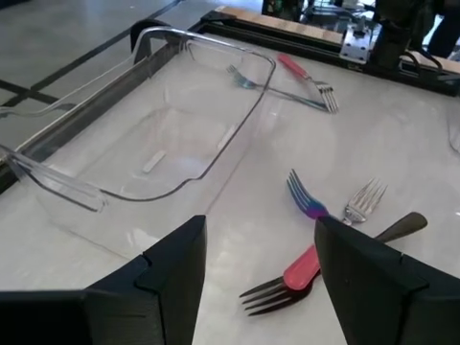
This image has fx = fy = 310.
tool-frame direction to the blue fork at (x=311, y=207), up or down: Down.
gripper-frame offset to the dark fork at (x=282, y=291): Right 3.5 cm, down 14.1 cm and forward 13.3 cm.
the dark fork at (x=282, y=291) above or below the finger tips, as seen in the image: Below.
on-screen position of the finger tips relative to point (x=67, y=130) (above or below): Below.
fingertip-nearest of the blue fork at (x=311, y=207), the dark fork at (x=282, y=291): The dark fork.
